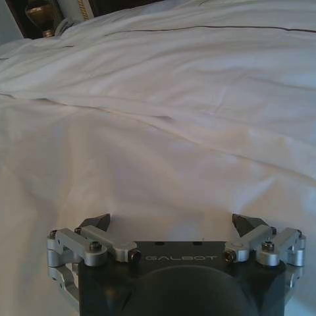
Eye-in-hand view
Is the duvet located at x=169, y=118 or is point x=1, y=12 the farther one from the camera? Point x=1, y=12
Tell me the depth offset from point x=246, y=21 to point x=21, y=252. Approx. -15.7 cm
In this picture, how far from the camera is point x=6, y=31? Approx. 299.4 cm
